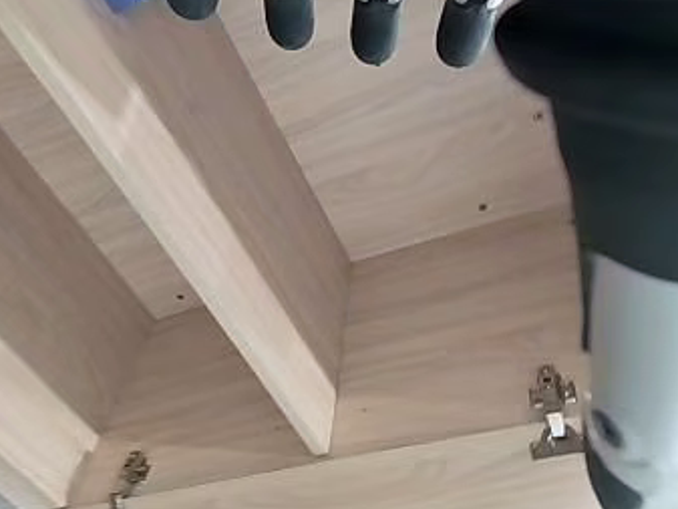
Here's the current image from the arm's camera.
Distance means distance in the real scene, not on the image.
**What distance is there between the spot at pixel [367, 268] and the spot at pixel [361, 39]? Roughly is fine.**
72 cm

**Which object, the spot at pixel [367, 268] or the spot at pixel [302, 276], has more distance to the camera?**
the spot at pixel [367, 268]

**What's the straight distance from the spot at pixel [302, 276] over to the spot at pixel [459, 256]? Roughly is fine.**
23 cm

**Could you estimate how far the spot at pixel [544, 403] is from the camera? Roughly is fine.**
66 cm

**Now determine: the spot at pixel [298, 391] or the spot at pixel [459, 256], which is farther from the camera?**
the spot at pixel [459, 256]

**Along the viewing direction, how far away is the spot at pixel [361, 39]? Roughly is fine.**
19 cm

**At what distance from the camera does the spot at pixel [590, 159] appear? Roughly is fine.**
7 cm

